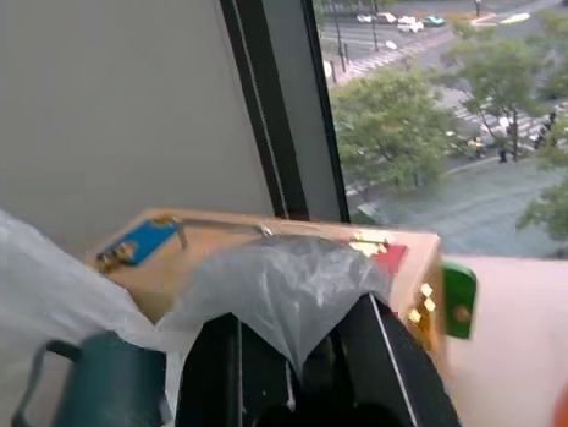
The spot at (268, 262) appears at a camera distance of 3.0 inches.
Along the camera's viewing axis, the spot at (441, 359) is 13.2 inches out.
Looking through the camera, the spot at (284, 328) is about 2.7 inches away.
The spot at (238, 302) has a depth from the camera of 2.8 inches.
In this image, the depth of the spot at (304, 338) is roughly 2.7 inches.
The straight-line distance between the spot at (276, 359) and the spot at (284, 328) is 0.2 inches.
